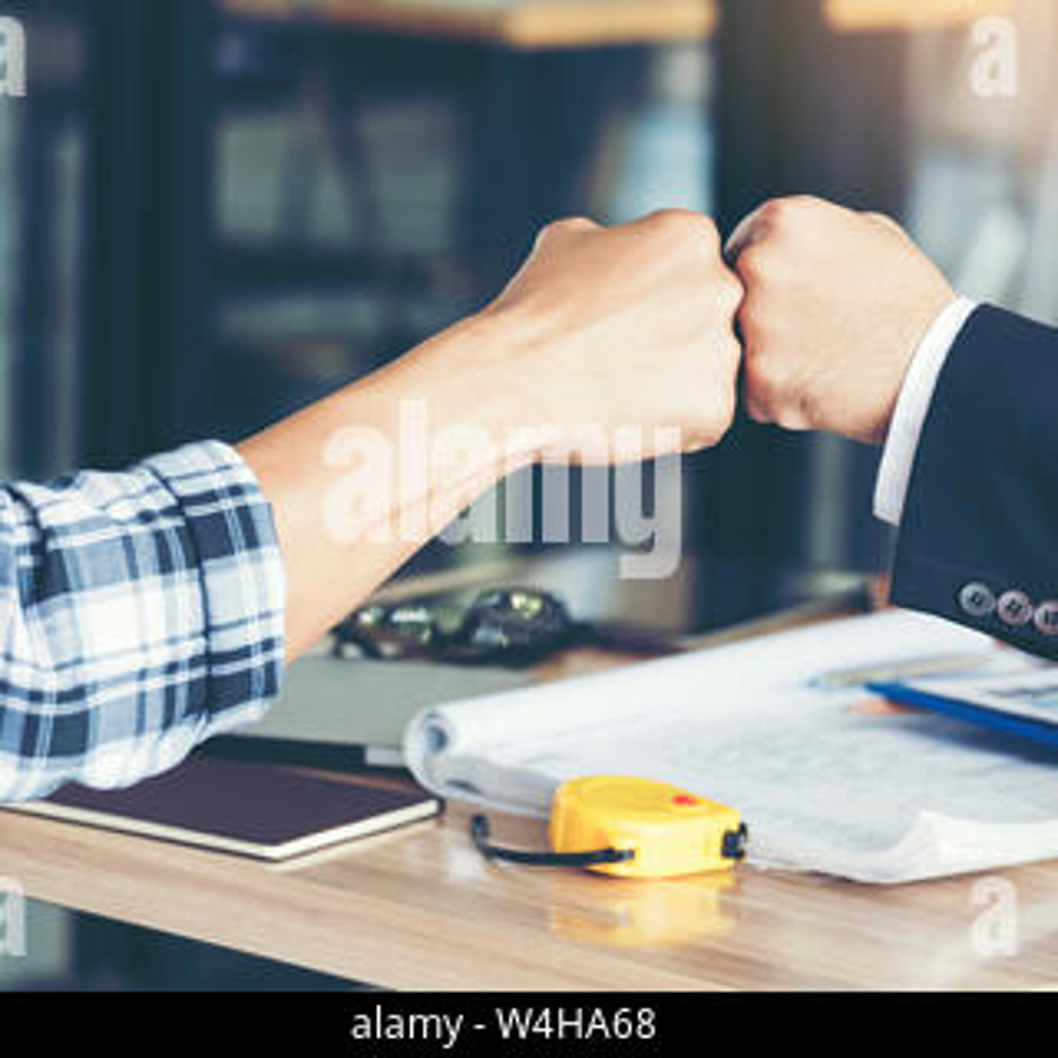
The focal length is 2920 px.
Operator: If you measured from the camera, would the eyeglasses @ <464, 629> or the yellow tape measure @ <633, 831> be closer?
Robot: yellow tape measure
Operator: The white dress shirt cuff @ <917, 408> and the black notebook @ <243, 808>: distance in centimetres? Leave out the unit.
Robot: 32.8
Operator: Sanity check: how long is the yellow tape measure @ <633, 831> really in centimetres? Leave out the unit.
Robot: 10.2
